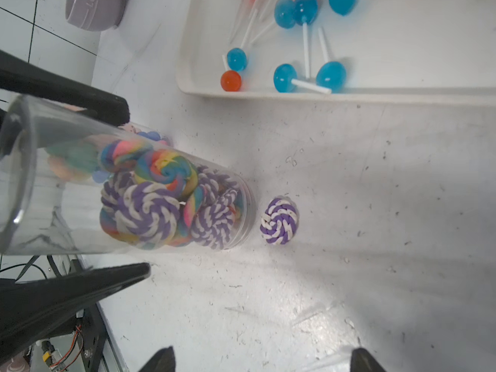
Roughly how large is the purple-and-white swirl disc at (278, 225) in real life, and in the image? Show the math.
Real span ≈ 2.6 cm
Edges: (276, 243), (283, 198)
Span in pixels = √((283 - 276)² + (243 - 198)²) = 46 px
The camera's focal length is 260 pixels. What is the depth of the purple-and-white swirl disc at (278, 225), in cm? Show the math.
Depth = focal length × real span / span in pixels = 260 × 2.6 / 46 = 14.7 cm
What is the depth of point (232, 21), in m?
0.203
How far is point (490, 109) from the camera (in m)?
0.094
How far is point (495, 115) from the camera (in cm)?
9.3
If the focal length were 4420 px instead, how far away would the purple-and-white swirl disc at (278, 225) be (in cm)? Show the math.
Depth = focal length × real span / span in pixels = 4420 × 2.6 / 46 = 249.8 cm
